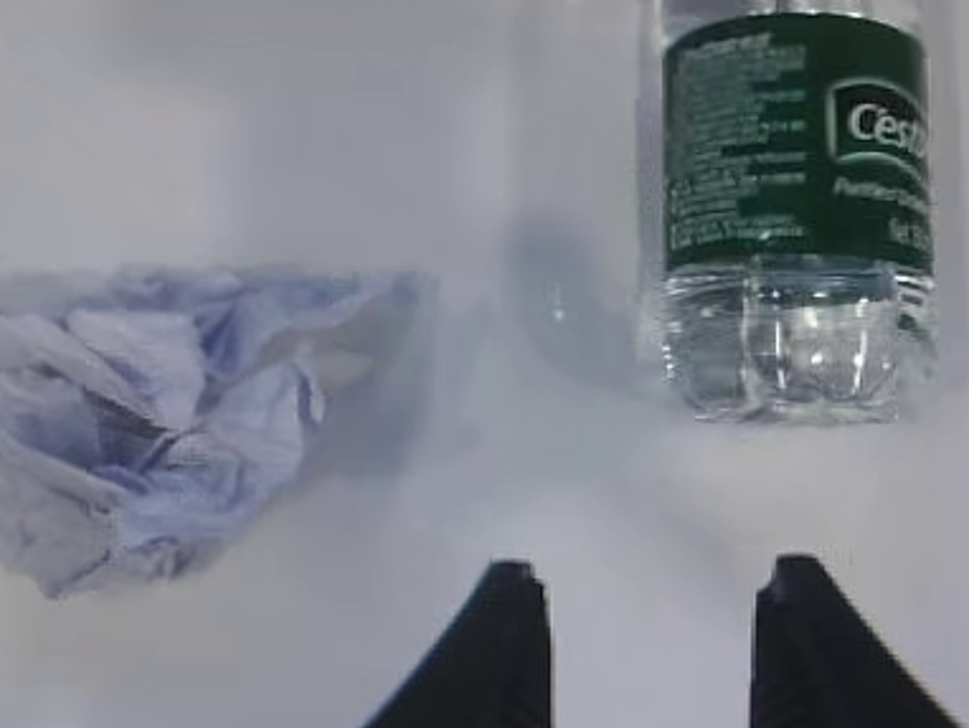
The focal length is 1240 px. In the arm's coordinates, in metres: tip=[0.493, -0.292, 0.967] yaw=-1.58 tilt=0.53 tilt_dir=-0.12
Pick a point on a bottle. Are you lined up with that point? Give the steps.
Bottle: pixel (805, 130)
Spot straight below the gripper: (585, 518)
Error right in the image ≈ 0.044 m
Error up in the image ≈ 0.081 m
Image right, in the arm's axes = (cos(yaw), sin(yaw)) = (cos(-1.58), sin(-1.58)) = (-0.009, -1.000)
Image up, in the arm's axes = (-sin(yaw), cos(yaw)) = (1.000, -0.009)
Move = error right × image right + error up × image up = 0.044 × (-0.009, -1.000) + 0.081 × (1.000, -0.009) = (0.081, -0.045) m
New position = tip + move = (0.493, -0.292) + (0.081, -0.045) = (0.574, -0.337) m
Length of the move = √(0.081² + (-0.045)²) = 0.093 m
Lined up (within 0.02 m)? 0.093 ≥ 0.02, so no
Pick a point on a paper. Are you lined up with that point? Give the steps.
Paper: pixel (84, 412)
Spot straight below the gripper: (585, 518)
Error right in the image ≈ -0.103 m
Error up in the image ≈ 0.024 m
Image right, in the arm's axes = (cos(yaw), sin(yaw)) = (cos(-1.58), sin(-1.58)) = (-0.009, -1.000)
Image up, in the arm's axes = (-sin(yaw), cos(yaw)) = (1.000, -0.009)
Move = error right × image right + error up × image up = -0.103 × (-0.009, -1.000) + 0.024 × (1.000, -0.009) = (0.025, 0.103) m
New position = tip + move = (0.493, -0.292) + (0.025, 0.103) = (0.518, -0.189) m
Length of the move = √(0.025² + 0.103²) = 0.106 m
Lined up (within 0.02 m)? 0.106 ≥ 0.02, so no
